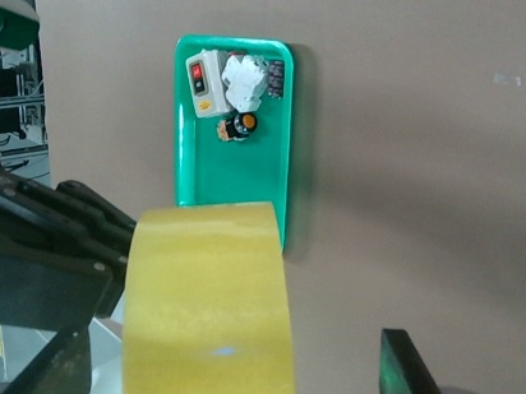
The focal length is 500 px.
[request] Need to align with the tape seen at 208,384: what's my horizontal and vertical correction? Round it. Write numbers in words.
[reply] left by one centimetre; down by one centimetre
